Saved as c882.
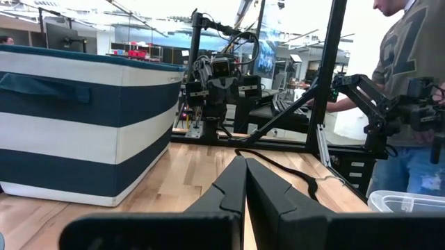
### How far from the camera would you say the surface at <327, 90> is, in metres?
0.774

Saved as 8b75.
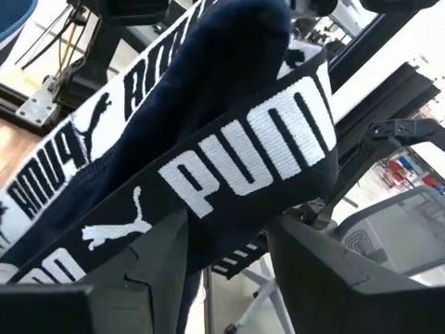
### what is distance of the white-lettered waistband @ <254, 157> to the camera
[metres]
0.099

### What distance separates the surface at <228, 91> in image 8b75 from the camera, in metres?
0.100

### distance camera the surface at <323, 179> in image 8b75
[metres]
0.101

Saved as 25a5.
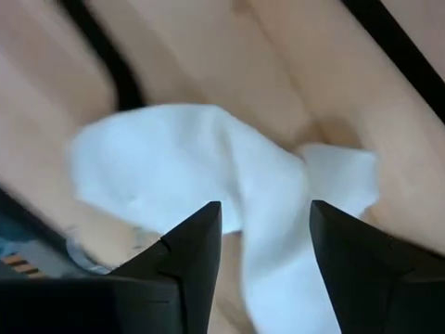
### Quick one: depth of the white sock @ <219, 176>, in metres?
0.187

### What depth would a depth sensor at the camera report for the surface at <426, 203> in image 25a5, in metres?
0.191

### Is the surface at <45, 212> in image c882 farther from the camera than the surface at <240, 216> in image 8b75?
yes

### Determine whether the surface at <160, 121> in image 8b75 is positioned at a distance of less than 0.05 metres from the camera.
no

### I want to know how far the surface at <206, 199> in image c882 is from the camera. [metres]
0.065

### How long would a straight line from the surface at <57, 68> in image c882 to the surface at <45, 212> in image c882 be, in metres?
0.249

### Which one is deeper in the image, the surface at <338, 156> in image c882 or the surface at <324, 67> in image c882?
surface at <338, 156> in image c882

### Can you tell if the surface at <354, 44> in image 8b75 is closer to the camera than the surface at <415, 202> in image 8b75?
yes

